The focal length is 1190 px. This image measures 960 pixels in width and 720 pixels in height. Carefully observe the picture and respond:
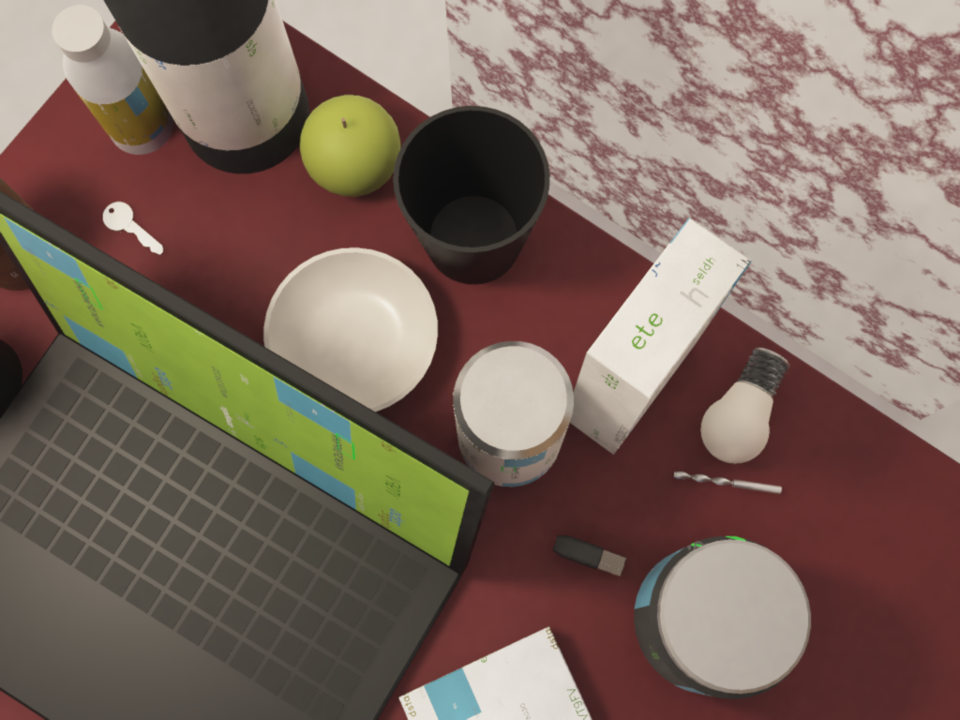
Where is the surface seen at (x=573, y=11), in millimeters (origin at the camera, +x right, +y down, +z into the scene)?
(98, -366, 1249)

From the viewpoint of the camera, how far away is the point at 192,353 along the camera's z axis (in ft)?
2.066

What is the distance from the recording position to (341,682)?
0.716 metres

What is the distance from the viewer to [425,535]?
0.693 meters

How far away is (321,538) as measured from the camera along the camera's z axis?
0.738m

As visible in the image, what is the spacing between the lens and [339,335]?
2.548 ft

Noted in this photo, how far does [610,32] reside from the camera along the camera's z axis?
4.059 ft

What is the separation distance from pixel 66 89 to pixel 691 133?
0.721 metres

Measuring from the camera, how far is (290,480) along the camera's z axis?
0.746m

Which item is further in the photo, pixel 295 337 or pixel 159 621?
pixel 295 337

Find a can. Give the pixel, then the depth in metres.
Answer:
[512,412], 0.644 metres

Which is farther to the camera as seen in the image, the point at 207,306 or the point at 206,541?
the point at 207,306

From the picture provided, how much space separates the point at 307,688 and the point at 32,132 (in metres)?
0.421

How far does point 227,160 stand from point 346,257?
10.5 cm

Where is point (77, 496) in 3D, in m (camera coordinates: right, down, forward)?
(-0.253, 0.086, 0.745)

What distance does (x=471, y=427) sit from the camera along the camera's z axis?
0.642m

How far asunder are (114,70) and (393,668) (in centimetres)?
39.8
